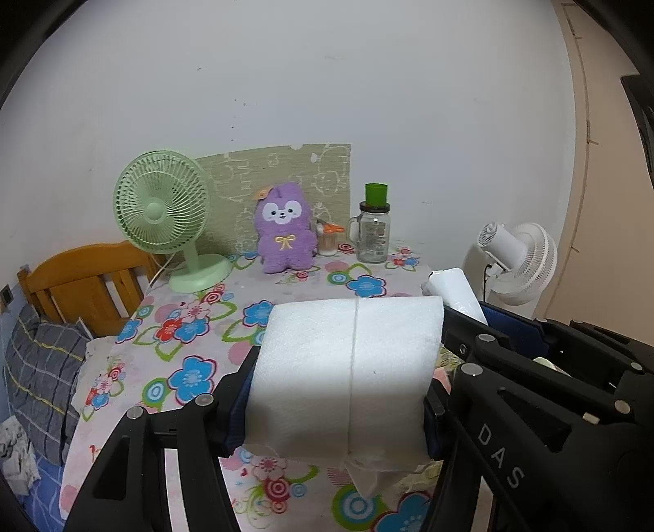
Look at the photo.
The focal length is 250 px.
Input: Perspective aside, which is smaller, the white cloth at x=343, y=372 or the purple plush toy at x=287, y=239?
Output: white cloth
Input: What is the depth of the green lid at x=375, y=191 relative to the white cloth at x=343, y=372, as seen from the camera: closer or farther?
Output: farther
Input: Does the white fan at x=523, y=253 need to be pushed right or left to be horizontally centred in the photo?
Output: left
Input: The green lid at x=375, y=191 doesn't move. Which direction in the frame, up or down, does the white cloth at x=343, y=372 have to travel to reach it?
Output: up
